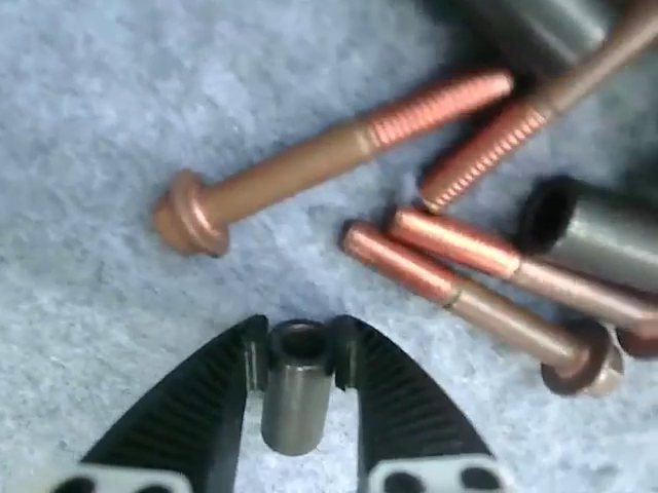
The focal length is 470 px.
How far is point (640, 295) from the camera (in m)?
0.117
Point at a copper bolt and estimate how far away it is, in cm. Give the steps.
Position in the image: (581, 359)
Opposite edges: (381, 273), (621, 377)
Size in pixels = √((621 - 381)² + (377 - 273)²) = 262 px
Actual size ≈ 6.8 cm
Distance = focal length · actual size / size in pixels = 470 · 6.8 / 262 = 12.2 cm
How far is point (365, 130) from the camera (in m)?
0.101
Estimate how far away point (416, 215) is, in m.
0.112
